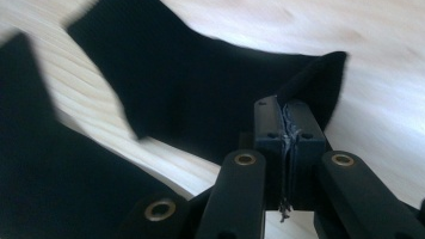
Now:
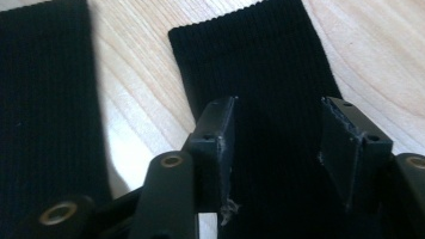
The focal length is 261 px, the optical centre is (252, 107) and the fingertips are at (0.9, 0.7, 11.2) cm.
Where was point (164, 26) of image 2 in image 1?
[55, 18]
